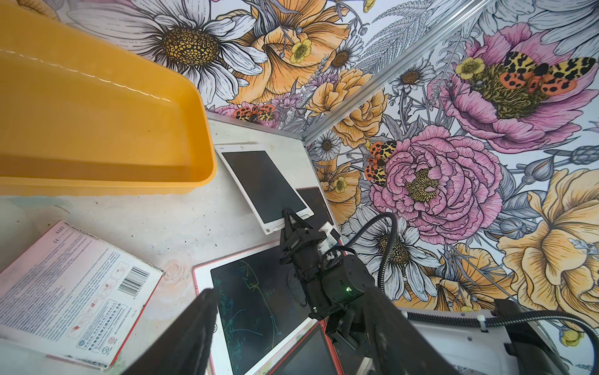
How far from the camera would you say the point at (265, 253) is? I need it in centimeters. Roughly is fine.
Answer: Roughly 49 cm
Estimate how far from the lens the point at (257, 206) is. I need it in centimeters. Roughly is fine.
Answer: Roughly 46 cm
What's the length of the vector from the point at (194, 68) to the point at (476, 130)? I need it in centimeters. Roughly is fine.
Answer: Roughly 77 cm
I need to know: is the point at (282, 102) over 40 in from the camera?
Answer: No
